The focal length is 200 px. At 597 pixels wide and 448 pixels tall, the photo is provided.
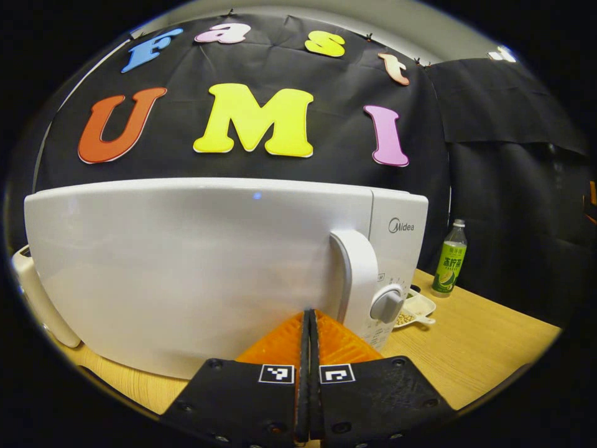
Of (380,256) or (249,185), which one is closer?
(249,185)

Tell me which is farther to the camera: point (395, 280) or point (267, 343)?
point (395, 280)

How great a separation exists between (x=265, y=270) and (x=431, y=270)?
0.919m

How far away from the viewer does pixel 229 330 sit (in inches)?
4.86

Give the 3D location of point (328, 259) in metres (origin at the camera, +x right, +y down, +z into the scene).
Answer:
(0.021, 0.028, 0.134)

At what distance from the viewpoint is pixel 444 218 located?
2.427ft

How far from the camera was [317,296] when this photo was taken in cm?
13.8

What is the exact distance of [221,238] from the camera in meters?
0.110

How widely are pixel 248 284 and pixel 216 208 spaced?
5.8 cm

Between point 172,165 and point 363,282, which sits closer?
point 363,282

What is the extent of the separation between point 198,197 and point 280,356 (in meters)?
0.107

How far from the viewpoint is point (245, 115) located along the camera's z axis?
1.578 ft

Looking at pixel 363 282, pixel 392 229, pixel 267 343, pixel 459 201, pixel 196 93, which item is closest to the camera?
pixel 267 343

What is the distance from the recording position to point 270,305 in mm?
128

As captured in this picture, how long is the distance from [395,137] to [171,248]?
2.537ft

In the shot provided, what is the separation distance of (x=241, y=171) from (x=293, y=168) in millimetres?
145

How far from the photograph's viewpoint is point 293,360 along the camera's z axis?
77 millimetres

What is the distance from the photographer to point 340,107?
0.559 meters

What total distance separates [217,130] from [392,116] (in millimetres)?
631

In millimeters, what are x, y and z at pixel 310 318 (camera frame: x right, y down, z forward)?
(8, 74, 123)

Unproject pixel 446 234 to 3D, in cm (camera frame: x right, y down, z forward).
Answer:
(70.2, 5.4, 75.9)

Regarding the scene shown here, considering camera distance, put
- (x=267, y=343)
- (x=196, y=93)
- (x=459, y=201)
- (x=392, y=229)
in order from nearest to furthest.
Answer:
(x=267, y=343) < (x=392, y=229) < (x=196, y=93) < (x=459, y=201)

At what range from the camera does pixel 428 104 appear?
2.189ft
